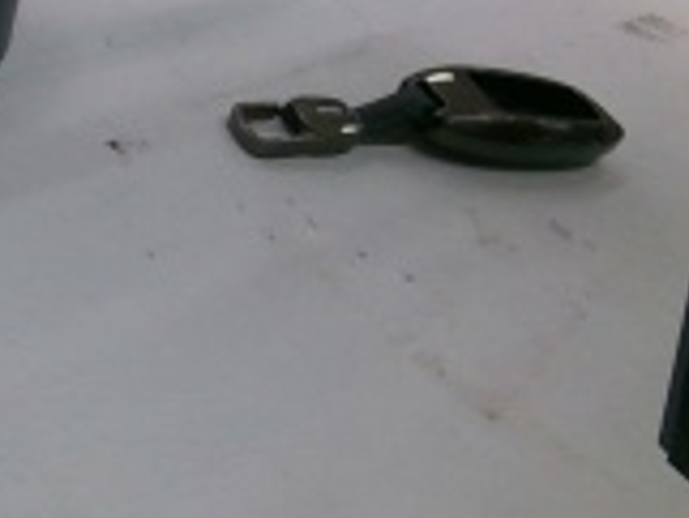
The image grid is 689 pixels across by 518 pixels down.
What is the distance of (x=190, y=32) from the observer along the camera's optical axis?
0.342 m

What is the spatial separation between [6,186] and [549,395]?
0.485ft

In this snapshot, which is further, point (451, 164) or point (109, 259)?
point (451, 164)

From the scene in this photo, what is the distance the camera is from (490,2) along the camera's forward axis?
49.3cm

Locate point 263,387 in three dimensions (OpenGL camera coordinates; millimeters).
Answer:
(-19, -29, -210)

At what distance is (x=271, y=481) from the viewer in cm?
19.1

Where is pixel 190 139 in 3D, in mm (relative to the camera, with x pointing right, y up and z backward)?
(-47, 37, -280)

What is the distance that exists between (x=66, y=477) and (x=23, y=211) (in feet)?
0.260

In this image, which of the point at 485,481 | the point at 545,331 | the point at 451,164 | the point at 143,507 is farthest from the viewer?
the point at 451,164

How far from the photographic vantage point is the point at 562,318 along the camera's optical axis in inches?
11.18

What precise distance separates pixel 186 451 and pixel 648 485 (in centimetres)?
11.6

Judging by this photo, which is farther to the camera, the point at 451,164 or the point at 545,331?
the point at 451,164

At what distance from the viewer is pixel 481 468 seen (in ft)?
0.727

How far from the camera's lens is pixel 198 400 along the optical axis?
199mm

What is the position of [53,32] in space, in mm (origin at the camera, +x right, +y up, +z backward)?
(-98, 77, -300)

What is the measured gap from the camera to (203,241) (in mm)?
243

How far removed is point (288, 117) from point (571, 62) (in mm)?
211

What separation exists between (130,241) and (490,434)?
97mm

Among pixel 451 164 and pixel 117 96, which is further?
pixel 451 164

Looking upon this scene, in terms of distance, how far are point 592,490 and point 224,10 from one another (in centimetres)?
22.9

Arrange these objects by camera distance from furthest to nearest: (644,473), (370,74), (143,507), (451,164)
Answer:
(370,74) → (451,164) → (644,473) → (143,507)

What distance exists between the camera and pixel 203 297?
22.6cm

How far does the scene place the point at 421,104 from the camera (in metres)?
0.315
